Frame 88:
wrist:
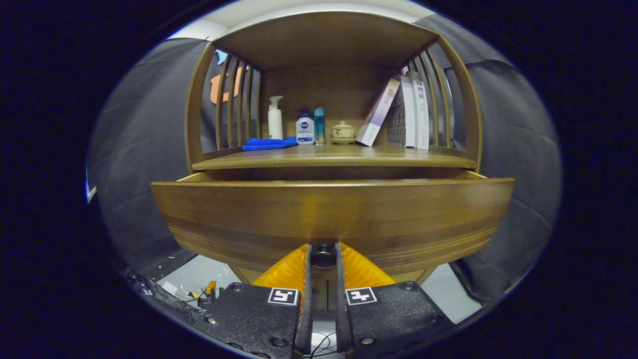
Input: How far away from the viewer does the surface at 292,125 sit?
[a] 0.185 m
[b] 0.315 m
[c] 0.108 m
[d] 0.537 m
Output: d
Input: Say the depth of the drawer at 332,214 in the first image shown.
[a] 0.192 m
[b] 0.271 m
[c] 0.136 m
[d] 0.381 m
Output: c
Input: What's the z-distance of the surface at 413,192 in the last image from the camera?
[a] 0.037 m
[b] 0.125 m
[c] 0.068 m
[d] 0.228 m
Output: b
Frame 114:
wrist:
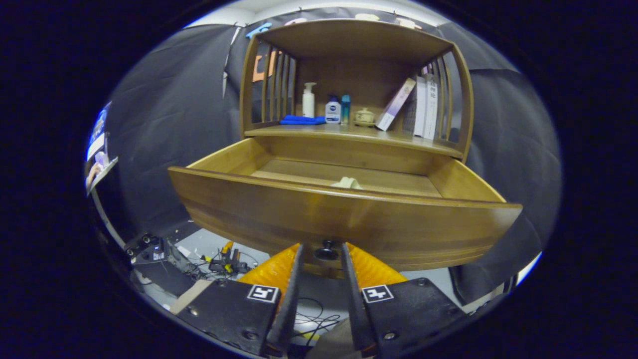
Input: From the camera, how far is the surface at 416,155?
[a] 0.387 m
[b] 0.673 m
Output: a
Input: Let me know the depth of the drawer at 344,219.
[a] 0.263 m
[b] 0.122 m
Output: b
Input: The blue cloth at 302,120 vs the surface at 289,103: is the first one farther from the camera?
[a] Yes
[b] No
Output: b
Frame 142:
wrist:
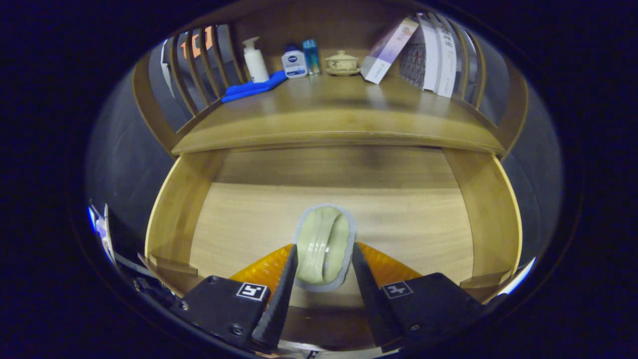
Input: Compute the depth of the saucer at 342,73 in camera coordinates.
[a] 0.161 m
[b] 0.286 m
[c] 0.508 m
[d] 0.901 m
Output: b
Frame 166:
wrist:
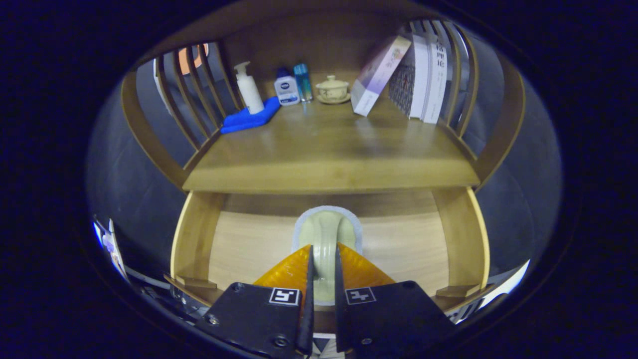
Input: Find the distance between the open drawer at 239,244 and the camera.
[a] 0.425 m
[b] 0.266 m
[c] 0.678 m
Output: b
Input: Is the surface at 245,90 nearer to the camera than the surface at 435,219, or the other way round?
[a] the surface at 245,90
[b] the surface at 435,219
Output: b
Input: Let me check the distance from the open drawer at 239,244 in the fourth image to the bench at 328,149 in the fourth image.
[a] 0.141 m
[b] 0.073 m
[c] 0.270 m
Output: c
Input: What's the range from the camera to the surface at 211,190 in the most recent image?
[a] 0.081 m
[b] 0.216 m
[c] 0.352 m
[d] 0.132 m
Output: b
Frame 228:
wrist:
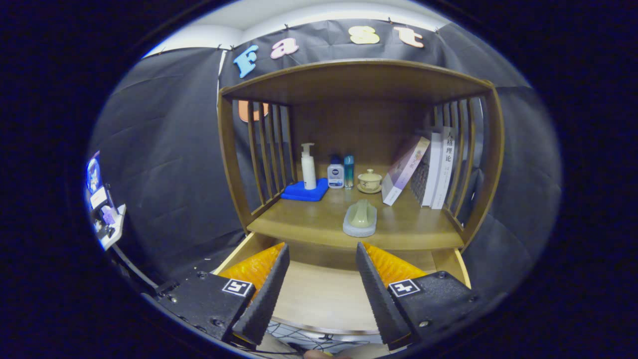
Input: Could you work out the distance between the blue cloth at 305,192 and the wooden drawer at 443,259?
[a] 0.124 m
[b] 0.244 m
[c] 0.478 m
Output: c
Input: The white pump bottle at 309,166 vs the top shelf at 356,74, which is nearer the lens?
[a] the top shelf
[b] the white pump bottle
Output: a
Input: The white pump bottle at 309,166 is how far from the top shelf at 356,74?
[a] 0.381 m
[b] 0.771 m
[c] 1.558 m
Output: a
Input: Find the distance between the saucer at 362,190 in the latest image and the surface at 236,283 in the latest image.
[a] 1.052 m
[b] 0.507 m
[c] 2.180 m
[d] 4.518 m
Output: b
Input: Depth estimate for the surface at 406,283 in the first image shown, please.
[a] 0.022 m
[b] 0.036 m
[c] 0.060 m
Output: c
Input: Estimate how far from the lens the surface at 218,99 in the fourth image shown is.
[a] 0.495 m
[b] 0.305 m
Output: b
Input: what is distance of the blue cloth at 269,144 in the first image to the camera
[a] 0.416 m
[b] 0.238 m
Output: a
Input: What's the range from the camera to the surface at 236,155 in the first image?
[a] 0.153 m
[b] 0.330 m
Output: b
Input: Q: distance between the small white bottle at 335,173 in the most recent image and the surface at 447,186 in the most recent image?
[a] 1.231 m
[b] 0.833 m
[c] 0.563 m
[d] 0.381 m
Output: d
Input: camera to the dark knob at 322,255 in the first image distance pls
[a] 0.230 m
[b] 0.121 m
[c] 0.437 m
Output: b
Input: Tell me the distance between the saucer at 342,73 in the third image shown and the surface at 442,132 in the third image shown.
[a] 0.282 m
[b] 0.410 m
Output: a
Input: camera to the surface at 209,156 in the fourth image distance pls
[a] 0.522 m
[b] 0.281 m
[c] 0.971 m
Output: b
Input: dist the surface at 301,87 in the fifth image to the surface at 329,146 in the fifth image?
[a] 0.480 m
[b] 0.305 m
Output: b
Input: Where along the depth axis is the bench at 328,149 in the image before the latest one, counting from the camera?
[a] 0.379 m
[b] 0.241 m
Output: b
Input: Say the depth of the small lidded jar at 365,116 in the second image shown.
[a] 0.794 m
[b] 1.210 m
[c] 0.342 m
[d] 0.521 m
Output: d
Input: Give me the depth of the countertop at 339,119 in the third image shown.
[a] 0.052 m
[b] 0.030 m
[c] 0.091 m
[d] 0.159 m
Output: d
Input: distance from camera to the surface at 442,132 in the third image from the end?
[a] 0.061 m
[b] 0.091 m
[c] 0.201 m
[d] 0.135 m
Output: d
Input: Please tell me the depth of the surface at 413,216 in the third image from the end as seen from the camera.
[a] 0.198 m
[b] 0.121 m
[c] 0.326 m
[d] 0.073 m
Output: a
